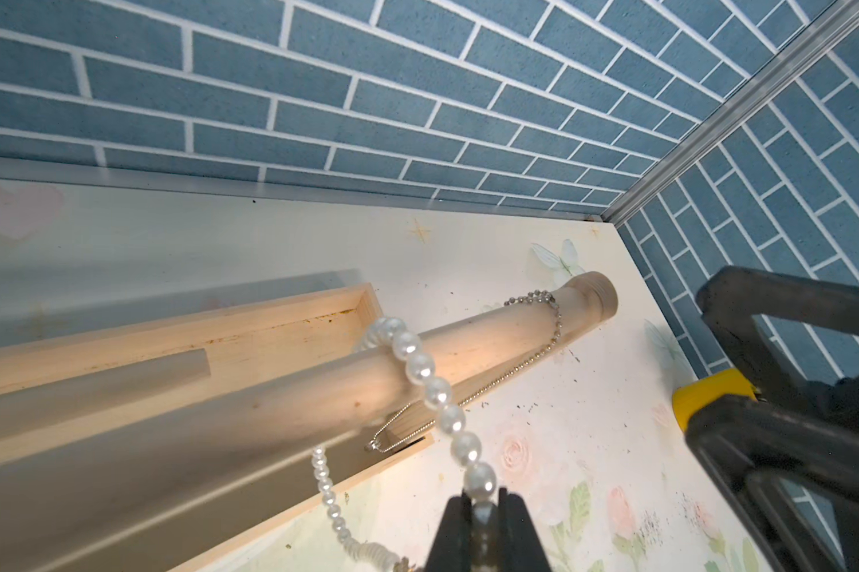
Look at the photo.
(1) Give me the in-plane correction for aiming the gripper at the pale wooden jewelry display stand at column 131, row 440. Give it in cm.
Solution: left 7.2 centimeters; up 2.6 centimeters
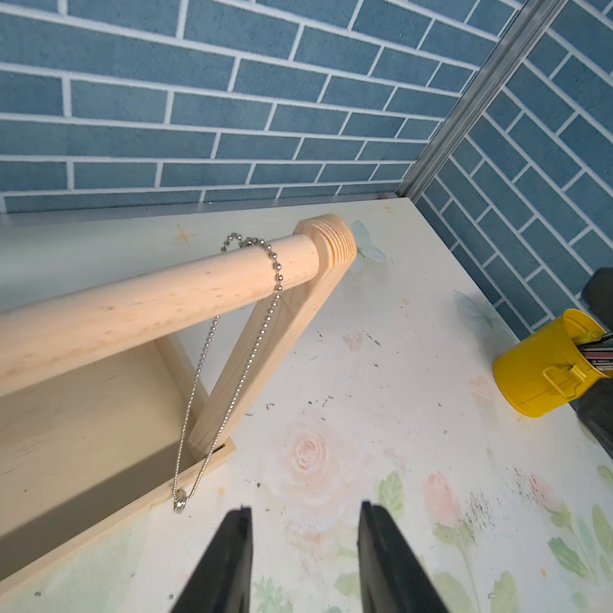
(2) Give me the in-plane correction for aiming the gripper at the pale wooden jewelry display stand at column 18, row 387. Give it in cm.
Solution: left 6.8 centimeters; up 2.9 centimeters
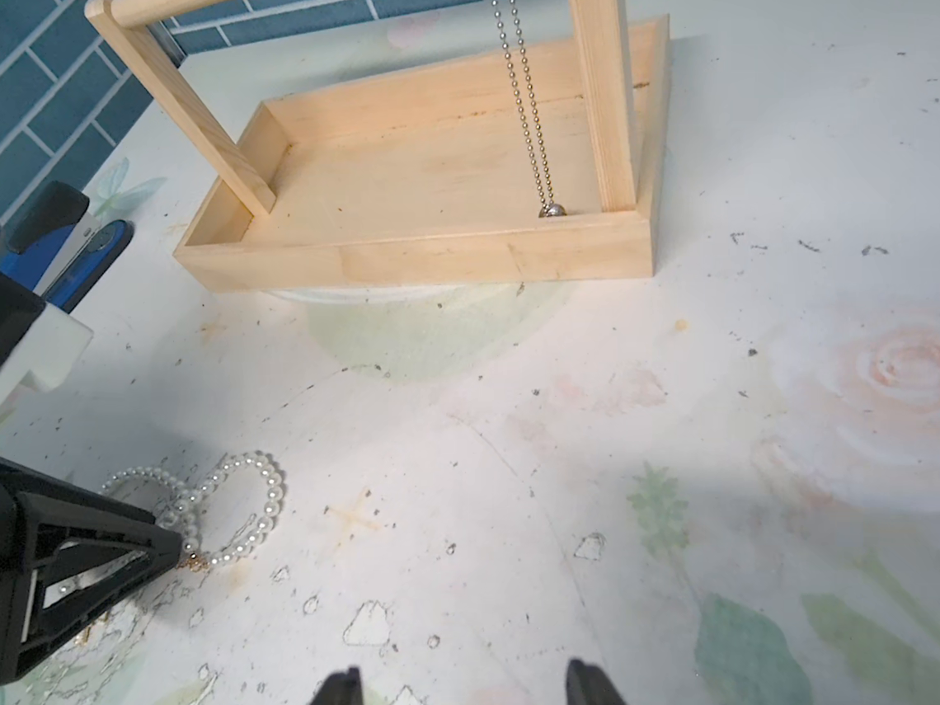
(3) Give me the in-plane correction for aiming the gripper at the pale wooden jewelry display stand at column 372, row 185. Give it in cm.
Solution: left 5.8 centimeters; up 2.3 centimeters
